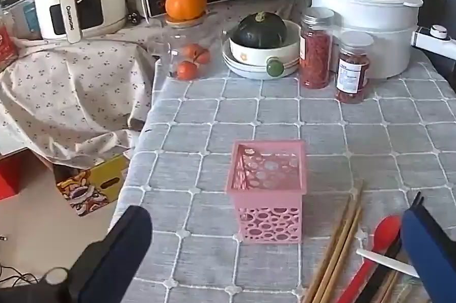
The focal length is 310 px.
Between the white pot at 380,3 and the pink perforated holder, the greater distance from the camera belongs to the white pot.
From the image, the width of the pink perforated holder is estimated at seven centimetres.
